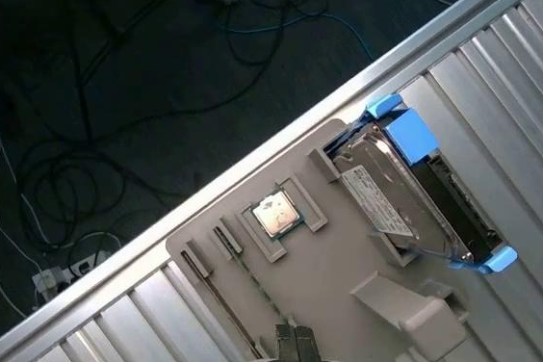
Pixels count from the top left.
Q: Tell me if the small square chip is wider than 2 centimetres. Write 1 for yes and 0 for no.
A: 1
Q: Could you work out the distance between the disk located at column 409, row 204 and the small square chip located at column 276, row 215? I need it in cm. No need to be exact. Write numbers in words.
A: fourteen centimetres
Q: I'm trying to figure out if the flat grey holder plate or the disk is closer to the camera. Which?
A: the disk
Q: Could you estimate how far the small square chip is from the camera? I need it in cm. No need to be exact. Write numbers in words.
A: thirty-five centimetres
